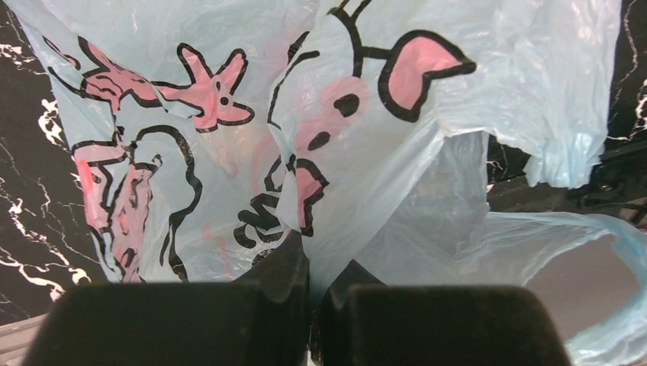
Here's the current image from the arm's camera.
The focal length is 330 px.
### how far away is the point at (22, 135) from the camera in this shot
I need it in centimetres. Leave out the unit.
29.5

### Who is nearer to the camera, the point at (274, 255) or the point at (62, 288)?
point at (274, 255)

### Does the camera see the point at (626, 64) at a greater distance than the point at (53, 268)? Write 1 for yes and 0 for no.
0

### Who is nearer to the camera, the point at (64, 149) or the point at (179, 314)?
point at (179, 314)

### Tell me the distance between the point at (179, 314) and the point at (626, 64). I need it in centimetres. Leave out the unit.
45.3

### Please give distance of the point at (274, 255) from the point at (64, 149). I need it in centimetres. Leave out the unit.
31.1

